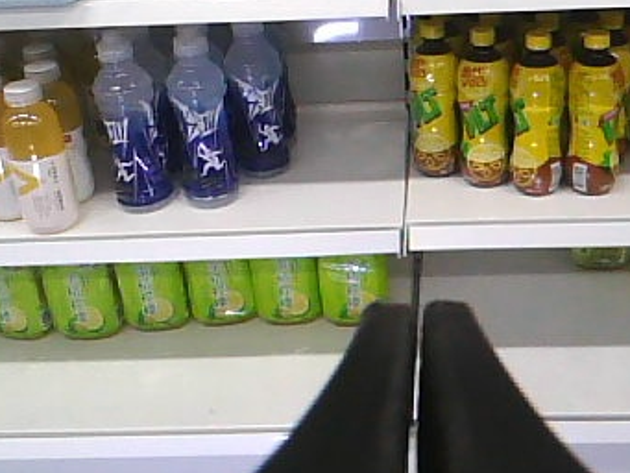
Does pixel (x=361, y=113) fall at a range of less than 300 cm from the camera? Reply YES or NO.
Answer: YES
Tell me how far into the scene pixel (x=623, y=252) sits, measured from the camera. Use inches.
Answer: About 53.6 in
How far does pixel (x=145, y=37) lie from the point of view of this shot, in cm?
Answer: About 113.0 cm
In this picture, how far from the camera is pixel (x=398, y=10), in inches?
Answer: About 37.1 in
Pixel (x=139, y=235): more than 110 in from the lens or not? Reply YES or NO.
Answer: NO
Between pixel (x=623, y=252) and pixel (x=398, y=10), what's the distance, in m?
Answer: About 0.624 m
